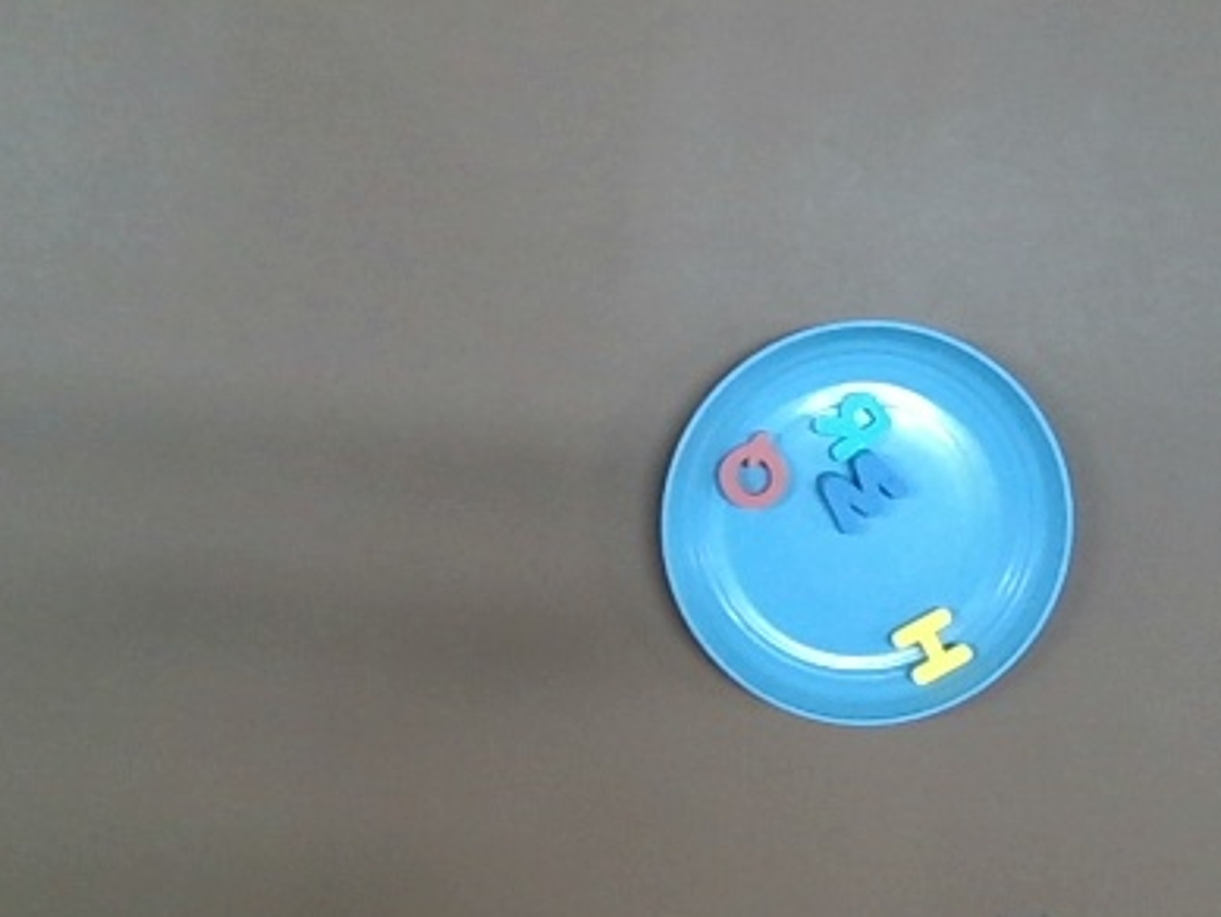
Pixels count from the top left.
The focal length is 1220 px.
The true width of the blue plate is 19.6 cm.
The blue plate sits 59.7 cm from the camera.
